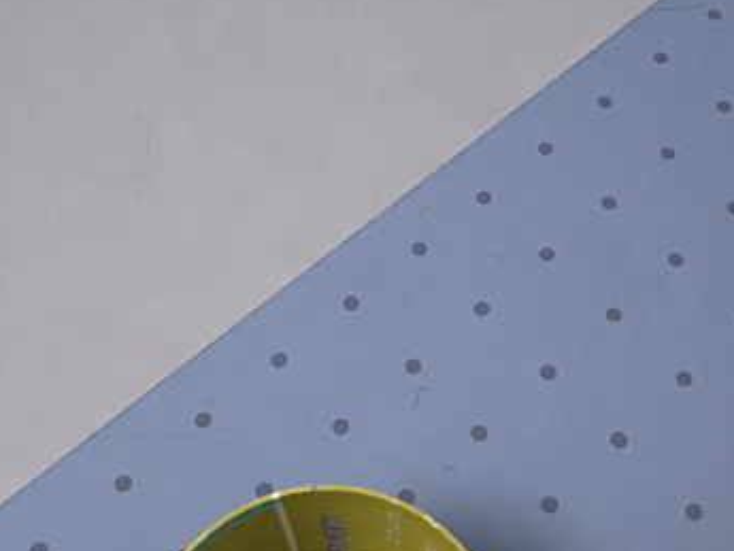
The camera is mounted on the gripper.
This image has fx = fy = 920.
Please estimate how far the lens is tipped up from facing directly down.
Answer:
29 deg
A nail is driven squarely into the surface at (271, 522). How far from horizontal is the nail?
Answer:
3 deg
